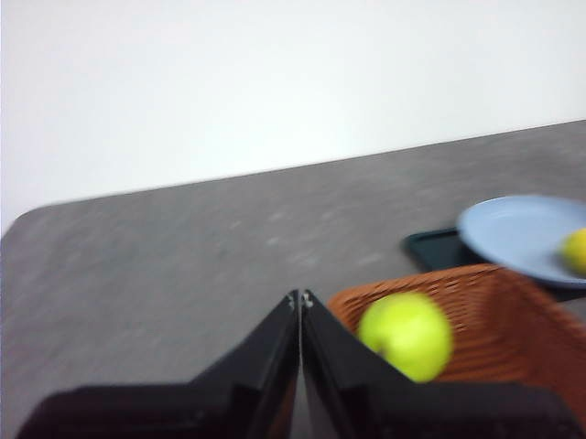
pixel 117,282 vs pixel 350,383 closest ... Pixel 350,383
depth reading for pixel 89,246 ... 61 cm
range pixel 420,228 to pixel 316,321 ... 51 cm
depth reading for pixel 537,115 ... 91 cm
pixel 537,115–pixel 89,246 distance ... 91 cm
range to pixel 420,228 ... 59 cm
